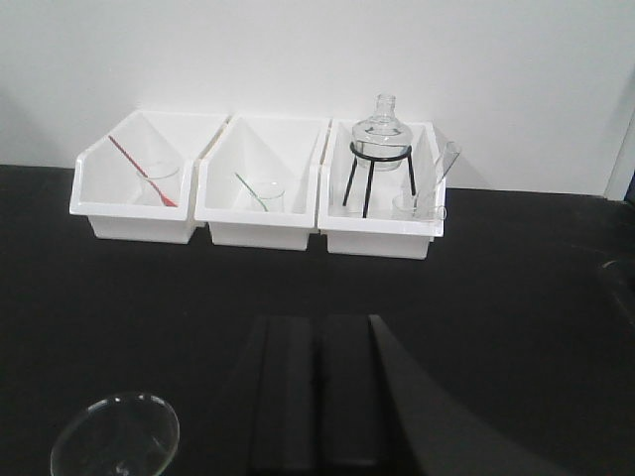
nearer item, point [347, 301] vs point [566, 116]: Point [347, 301]
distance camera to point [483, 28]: 66.9 centimetres
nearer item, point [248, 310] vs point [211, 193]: Point [248, 310]
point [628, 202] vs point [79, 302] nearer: Point [79, 302]
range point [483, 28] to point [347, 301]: 41.9 centimetres
